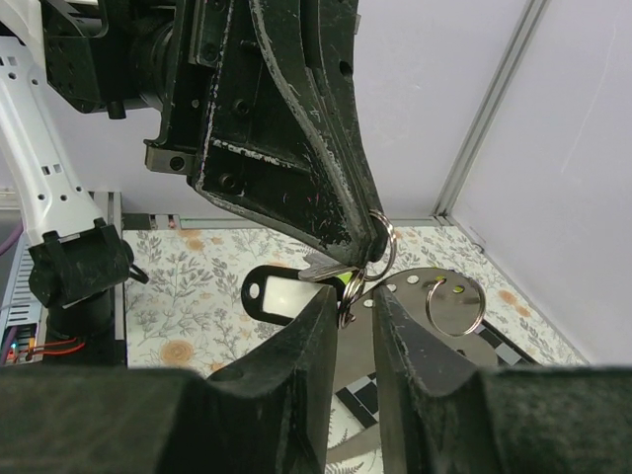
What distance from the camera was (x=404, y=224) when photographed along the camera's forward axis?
96.2 centimetres

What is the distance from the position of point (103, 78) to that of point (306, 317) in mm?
224

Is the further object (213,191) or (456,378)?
(213,191)

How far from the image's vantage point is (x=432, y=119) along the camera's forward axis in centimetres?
89.3

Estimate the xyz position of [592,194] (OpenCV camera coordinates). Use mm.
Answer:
(486, -76, 704)

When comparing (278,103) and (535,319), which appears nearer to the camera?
(278,103)

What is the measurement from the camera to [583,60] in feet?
2.341

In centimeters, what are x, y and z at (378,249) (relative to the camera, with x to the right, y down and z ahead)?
(2.1, 0.4, 14.0)

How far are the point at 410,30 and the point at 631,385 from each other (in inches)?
32.97

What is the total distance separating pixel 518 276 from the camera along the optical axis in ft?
2.817

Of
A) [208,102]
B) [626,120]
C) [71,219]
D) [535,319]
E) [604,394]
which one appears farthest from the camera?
[535,319]

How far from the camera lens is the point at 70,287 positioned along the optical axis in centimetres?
44.5

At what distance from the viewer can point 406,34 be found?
29.94 inches

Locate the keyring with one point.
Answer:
[387, 238]

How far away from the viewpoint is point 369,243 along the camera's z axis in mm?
135

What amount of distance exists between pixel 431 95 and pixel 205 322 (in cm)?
61.6

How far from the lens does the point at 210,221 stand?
2.648ft

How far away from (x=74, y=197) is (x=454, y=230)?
762 millimetres
